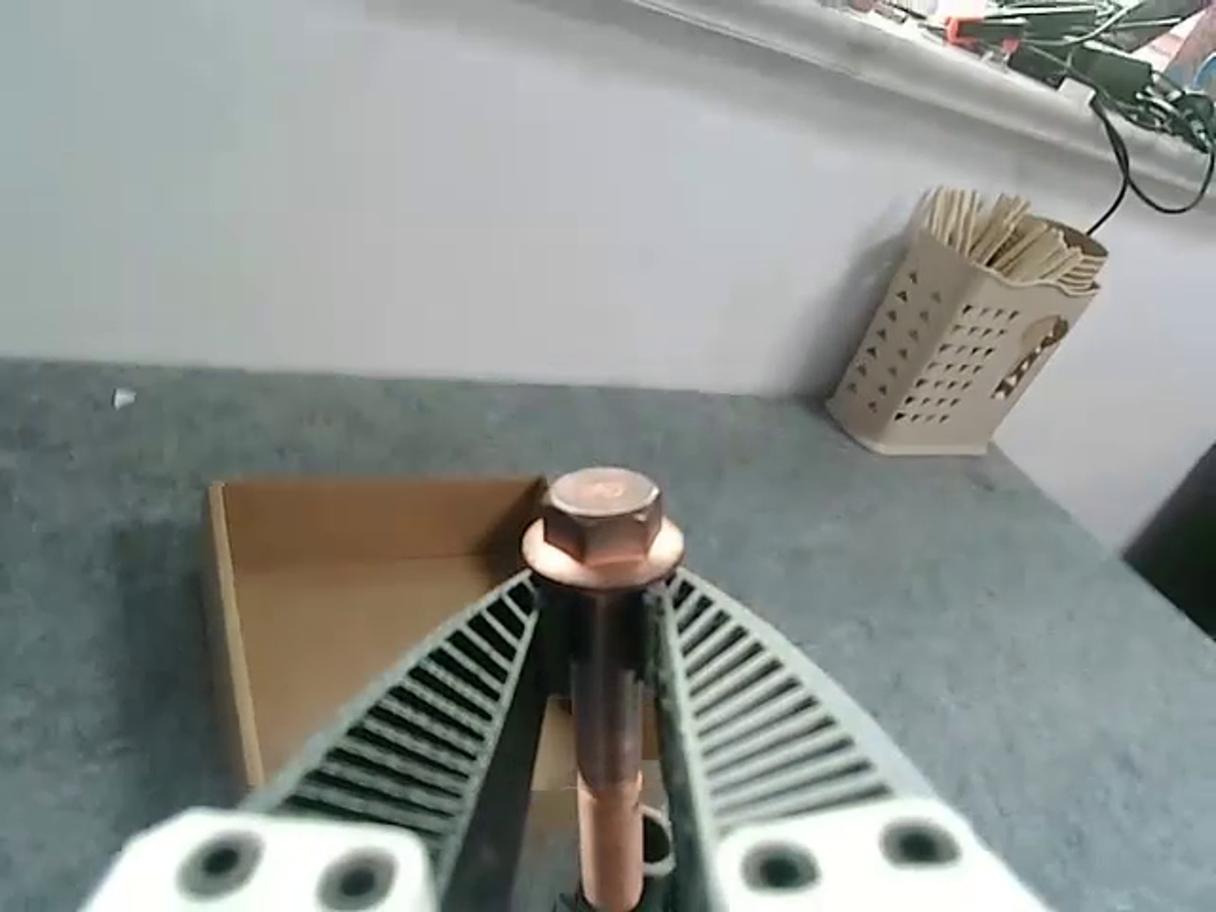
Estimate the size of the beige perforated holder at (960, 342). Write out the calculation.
Physical span ≈ 15.4 cm
Opposite edges: (906, 453), (998, 276)
Span in pixels = √((998 - 906)² + (453 - 276)²) = 199 px
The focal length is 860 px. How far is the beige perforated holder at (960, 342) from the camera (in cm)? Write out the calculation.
Distance from the camera = focal length × physical span / span in pixels = 860 × 15.4 / 199 = 66.6 cm
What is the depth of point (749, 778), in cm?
8.6
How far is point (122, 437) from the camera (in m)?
0.403
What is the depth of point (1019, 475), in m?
0.737
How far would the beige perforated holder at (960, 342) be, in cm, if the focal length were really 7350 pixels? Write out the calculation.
Distance from the camera = focal length × physical span / span in pixels = 7350 × 15.4 / 199 = 568.8 cm
